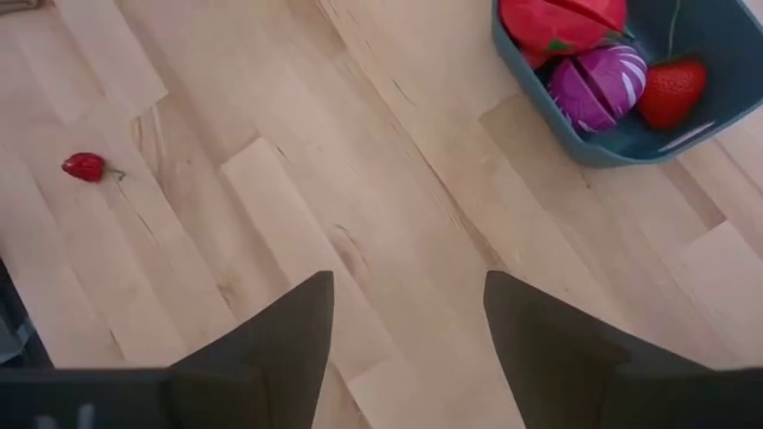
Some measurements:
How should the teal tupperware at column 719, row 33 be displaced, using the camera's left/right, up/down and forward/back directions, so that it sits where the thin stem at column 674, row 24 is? 0.4 inches to the left, 0.6 inches up, 0.7 inches forward
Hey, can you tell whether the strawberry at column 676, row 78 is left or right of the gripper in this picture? right
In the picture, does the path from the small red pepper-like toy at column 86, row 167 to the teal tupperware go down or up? up
